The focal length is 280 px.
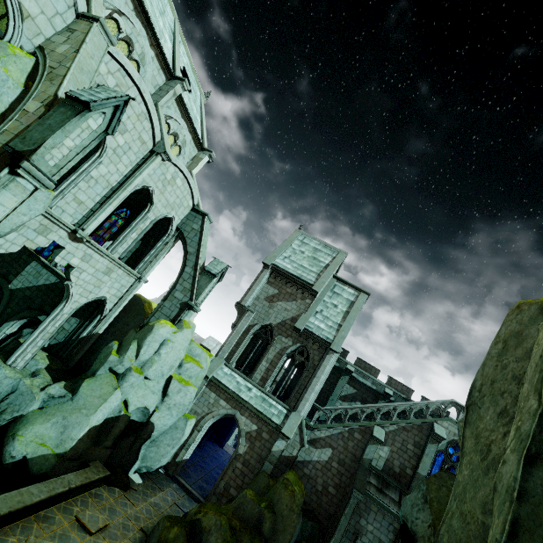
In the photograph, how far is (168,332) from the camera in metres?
16.5

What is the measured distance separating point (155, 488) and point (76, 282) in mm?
12560

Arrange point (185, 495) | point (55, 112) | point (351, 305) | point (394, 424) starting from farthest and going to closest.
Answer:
point (351, 305)
point (394, 424)
point (185, 495)
point (55, 112)

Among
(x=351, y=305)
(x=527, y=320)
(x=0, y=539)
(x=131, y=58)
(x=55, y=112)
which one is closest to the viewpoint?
(x=527, y=320)

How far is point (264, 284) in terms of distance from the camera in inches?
940

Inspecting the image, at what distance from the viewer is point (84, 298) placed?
54.1ft

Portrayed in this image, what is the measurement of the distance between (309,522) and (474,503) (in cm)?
1772

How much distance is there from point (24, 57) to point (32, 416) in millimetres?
14804

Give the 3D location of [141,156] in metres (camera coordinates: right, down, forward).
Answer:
(-7.17, -6.30, 15.55)

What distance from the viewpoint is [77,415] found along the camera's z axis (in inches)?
531

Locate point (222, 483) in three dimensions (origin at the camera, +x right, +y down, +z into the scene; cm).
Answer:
(-305, 1336, 1777)

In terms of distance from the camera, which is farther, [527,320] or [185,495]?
[185,495]

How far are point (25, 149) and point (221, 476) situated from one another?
64.4 ft

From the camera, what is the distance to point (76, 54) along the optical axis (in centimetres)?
947

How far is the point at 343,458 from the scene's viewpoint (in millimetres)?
18784

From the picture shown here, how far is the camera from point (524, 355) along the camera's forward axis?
418 centimetres

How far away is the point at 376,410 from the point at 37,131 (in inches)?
978

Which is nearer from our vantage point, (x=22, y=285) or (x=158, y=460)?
(x=158, y=460)

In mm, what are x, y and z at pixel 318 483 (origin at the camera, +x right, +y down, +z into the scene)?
(3085, 13875, 18374)

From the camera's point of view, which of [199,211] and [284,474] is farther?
[199,211]

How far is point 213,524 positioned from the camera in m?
12.7

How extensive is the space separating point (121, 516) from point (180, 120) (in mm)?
23491

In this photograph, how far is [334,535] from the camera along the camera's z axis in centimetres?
1603
